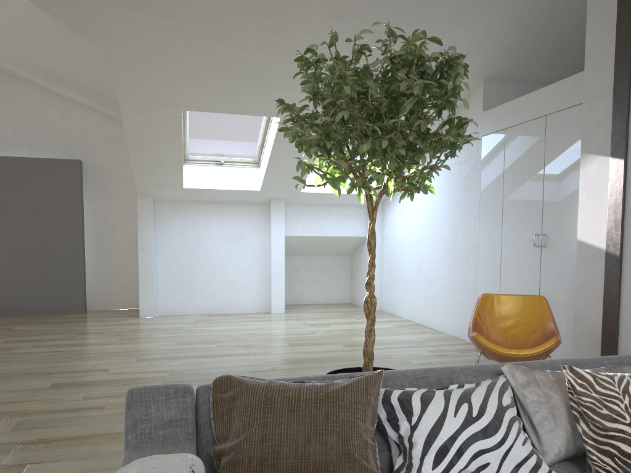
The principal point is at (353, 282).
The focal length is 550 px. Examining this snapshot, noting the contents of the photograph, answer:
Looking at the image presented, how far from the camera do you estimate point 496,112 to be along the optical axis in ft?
18.2

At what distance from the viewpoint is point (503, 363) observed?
6.89 ft

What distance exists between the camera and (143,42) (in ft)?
15.7

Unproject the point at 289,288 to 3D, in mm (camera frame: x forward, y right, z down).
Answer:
(9304, -1079, 114)

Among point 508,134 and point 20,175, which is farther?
point 20,175

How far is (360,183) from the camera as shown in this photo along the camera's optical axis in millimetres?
2142

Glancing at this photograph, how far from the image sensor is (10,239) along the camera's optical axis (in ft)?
25.4

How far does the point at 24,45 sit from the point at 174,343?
3.52m

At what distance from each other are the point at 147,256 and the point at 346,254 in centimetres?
332

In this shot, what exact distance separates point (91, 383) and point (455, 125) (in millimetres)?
3547

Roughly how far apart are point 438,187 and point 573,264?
2.65 meters

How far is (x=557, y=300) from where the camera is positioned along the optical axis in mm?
4693

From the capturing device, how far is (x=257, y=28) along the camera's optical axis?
15.7 feet

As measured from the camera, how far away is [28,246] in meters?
7.81

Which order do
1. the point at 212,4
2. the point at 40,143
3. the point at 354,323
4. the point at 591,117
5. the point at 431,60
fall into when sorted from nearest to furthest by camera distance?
the point at 431,60 < the point at 591,117 < the point at 212,4 < the point at 354,323 < the point at 40,143

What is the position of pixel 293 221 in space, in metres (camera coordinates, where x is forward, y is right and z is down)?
(8.38, -0.92, -0.93)

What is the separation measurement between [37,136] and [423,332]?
20.6ft

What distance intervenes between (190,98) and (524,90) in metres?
3.56

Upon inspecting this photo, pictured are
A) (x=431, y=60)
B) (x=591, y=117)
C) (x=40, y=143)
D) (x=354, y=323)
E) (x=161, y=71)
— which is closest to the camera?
(x=431, y=60)

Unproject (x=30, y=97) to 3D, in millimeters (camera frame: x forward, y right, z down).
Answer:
(7945, -4690, -2687)

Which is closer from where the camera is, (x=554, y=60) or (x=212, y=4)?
(x=212, y=4)

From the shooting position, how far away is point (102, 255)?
8400 millimetres
